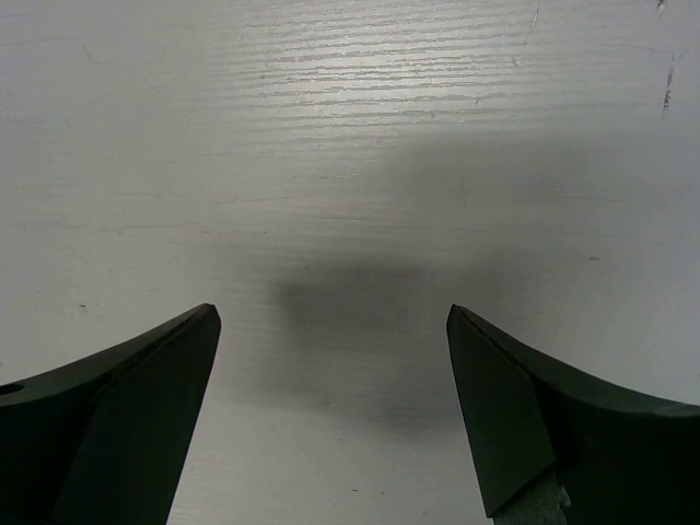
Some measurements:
the depth at the surface at (616, 112)?

about 148 mm

the depth at the surface at (452, 220)?

about 168 mm

the depth at the surface at (623, 179)?

about 154 mm

the depth at the surface at (57, 412)?

about 68 mm

the depth at the surface at (642, 85)?

about 144 mm

